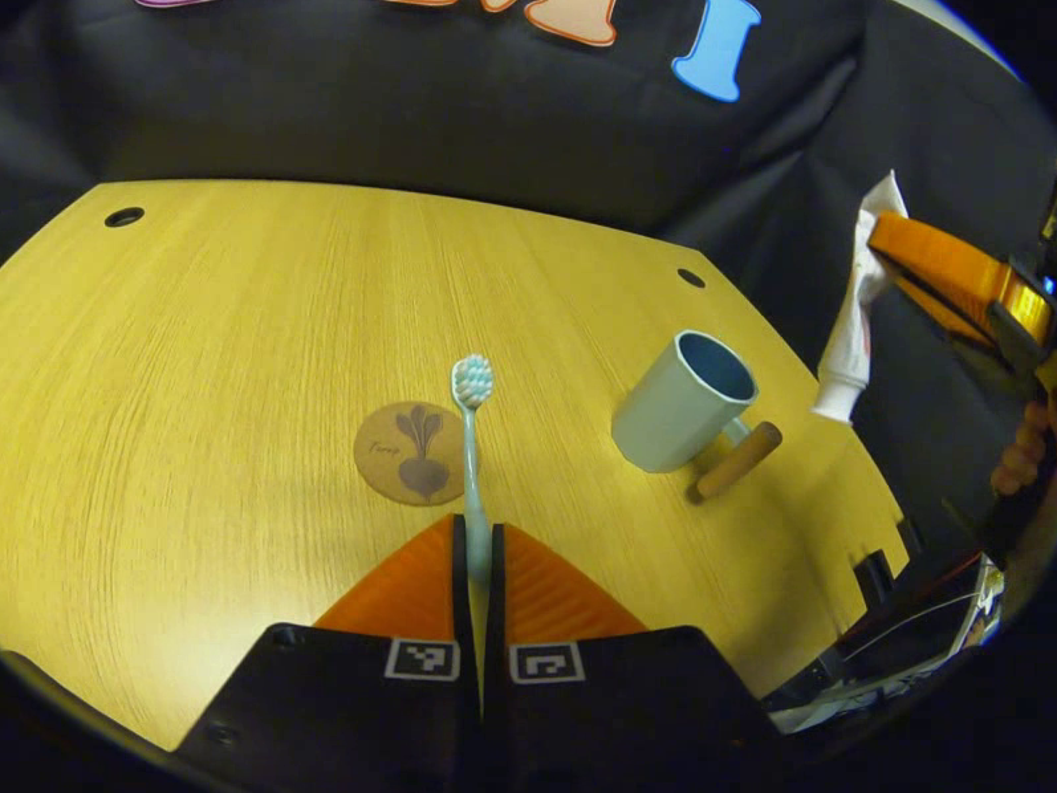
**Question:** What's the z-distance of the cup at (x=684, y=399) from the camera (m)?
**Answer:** About 0.257 m from the camera.

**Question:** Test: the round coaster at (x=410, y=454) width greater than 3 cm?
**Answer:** yes

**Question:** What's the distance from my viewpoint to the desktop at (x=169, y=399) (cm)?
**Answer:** The camera is 22.6 cm from the desktop at (x=169, y=399).

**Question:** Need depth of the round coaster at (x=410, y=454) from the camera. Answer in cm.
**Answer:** 25.9 cm from the camera.

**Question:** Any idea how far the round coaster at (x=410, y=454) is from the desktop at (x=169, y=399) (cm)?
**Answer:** Around 17.2 cm.

